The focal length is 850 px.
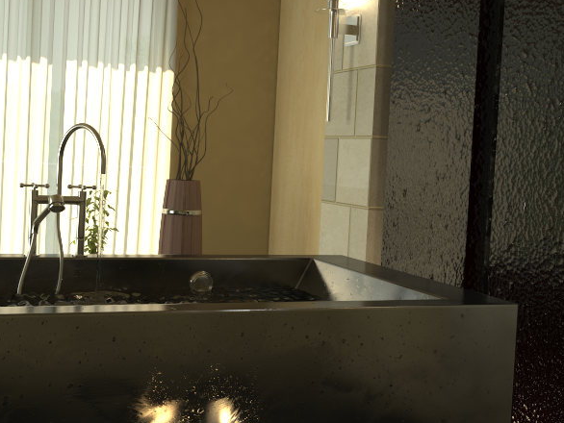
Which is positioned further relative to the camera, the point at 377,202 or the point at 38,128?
the point at 38,128

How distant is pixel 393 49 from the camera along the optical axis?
3607mm

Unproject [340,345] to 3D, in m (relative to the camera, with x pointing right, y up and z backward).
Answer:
(0.15, -0.34, -2.21)

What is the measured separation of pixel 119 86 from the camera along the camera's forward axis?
5090 millimetres

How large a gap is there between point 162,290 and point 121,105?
2367mm

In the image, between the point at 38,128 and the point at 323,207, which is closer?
the point at 323,207

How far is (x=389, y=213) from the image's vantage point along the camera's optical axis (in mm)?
3613

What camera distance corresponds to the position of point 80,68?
497 cm

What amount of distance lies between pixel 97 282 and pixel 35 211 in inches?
13.8

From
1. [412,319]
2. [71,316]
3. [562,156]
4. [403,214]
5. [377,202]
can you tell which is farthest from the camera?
[377,202]

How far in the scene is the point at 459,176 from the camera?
10.4 feet

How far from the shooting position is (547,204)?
2.74m

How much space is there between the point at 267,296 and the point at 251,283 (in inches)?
6.3

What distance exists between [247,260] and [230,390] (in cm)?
108

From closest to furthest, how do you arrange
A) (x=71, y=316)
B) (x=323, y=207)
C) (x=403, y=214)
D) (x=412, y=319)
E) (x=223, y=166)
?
(x=71, y=316) < (x=412, y=319) < (x=403, y=214) < (x=323, y=207) < (x=223, y=166)

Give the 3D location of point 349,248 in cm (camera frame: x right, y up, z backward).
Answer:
(31, -17, -389)

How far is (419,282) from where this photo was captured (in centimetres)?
276

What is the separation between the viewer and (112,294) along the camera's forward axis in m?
2.87

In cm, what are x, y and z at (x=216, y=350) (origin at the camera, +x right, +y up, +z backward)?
(-16, -34, -208)

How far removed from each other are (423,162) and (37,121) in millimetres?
2507

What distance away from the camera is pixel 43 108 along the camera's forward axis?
194 inches

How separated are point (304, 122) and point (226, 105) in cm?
58

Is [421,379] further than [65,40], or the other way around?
[65,40]
